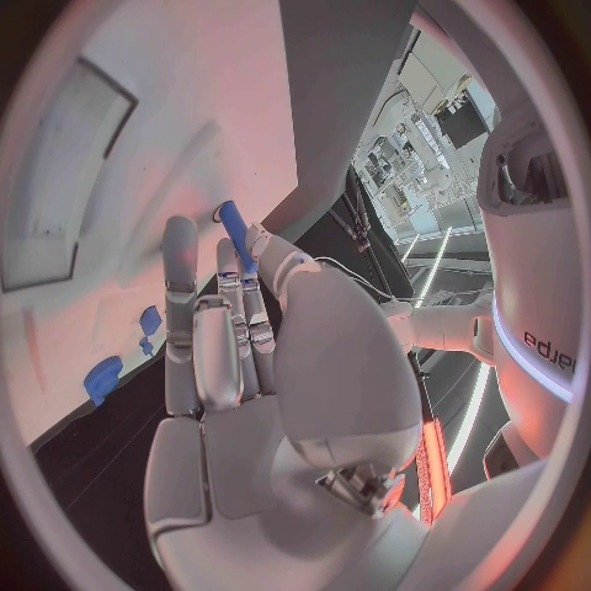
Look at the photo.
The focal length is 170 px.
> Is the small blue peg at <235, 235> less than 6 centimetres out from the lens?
No.
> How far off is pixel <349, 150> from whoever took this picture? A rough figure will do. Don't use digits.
Twenty-four centimetres.
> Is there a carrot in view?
No.
